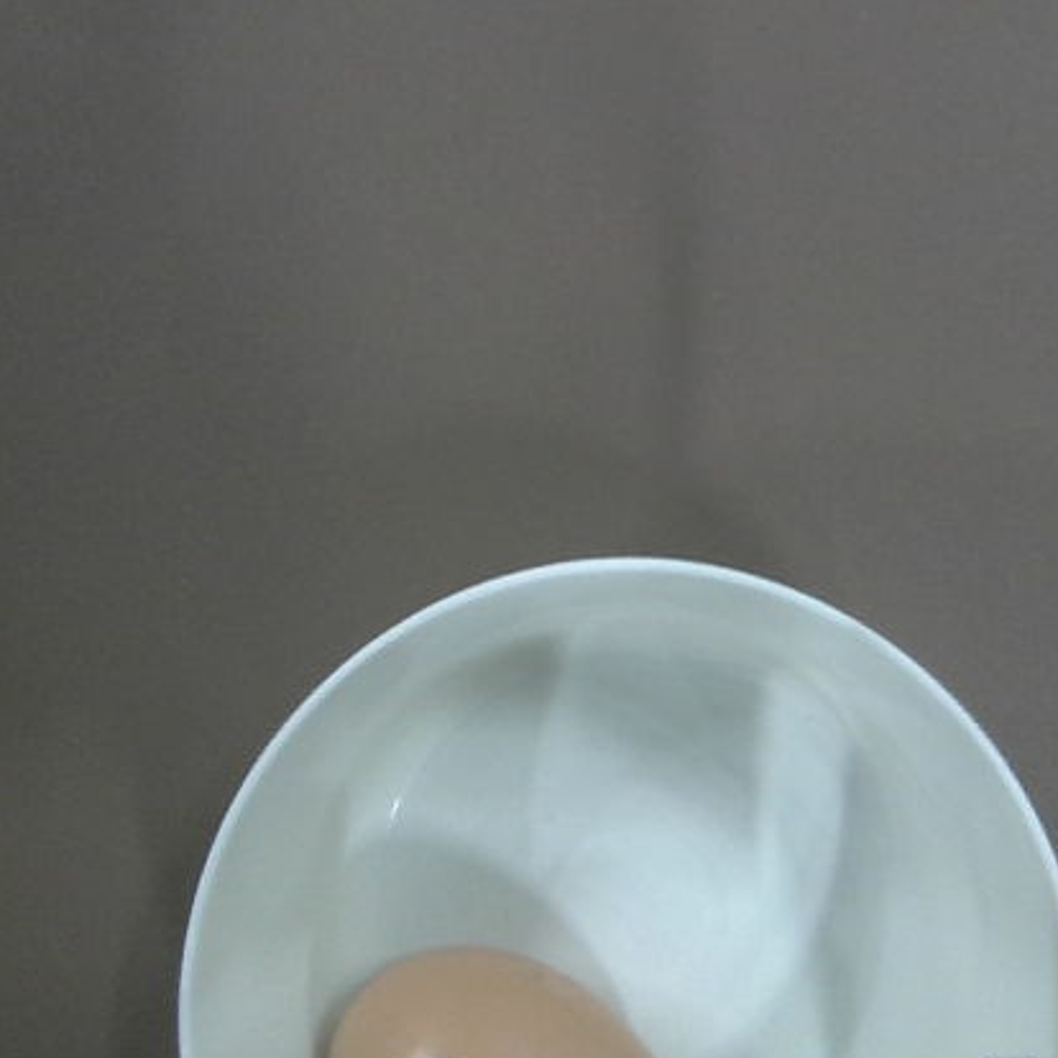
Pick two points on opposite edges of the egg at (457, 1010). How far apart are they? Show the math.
Real size ~ 4.3 cm
Opposite edges: (343, 1010), (612, 1010)
Apparent size = 612 - 343 = 269 px
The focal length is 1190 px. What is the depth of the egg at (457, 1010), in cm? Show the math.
Distance = focal length * real size / apparent size = 1190 * 4.3 / 269 = 19.0 cm
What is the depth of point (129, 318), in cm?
20.7
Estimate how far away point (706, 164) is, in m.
0.211
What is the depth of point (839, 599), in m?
0.207
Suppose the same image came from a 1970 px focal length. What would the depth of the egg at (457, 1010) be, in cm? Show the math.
Distance = focal length * real size / apparent size = 1970 * 4.3 / 269 = 31.5 cm
